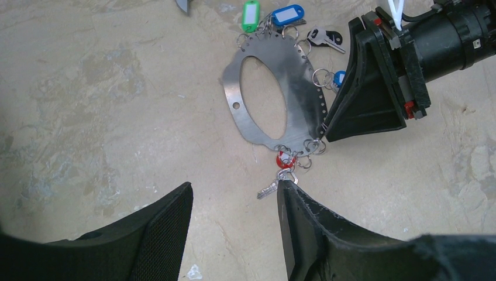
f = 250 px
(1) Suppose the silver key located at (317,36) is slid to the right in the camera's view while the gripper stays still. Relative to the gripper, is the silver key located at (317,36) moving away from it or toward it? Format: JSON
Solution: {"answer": "away from it"}
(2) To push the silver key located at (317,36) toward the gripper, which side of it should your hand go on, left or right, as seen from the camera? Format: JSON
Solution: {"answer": "right"}
